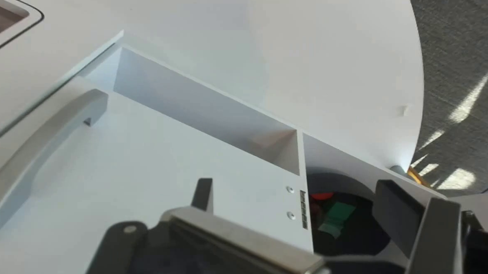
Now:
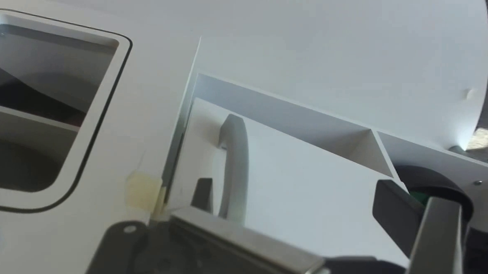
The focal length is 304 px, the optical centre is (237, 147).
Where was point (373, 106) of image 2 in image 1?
[310, 112]
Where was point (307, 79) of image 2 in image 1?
[243, 75]
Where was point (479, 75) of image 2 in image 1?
[414, 92]
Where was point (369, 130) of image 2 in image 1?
[295, 131]
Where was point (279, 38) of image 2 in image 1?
[214, 29]
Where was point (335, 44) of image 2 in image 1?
[269, 41]
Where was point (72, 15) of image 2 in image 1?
out of view
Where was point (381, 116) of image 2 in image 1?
[319, 123]
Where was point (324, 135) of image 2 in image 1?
[249, 131]
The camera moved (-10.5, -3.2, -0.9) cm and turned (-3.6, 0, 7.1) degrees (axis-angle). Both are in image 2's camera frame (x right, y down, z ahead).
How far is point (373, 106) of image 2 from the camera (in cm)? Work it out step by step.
In image 1: (310, 112)
Lens distortion: small
Without the rotation = (310, 112) rotated by (3.6, 0, -7.1) degrees = (305, 84)
Shift in x = 305 - 373 = -68 px
Pixels from centre = 305 - 237 = 68 px
Depth = (focal length * move right - pixels from centre * move ahead) / shift = (304 * (-10.5) - 68 * (-0.9)) / (-68) = (-3192 - (-61.2)) / (-68) = -3130.8 / (-68) = 46.0 cm
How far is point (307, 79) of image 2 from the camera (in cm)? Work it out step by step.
In image 1: (243, 75)
Lens distortion: small
Without the rotation = (243, 75) rotated by (3.6, 0, -7.1) degrees = (233, 54)
Shift in x = 233 - 307 = -74 px
Pixels from centre = 233 - 237 = -4 px
Depth = (focal length * move right - pixels from centre * move ahead) / shift = (304 * (-10.5) - (-4) * (-0.9)) / (-74) = (-3192 - 3.6) / (-74) = -3195.6 / (-74) = 43.2 cm
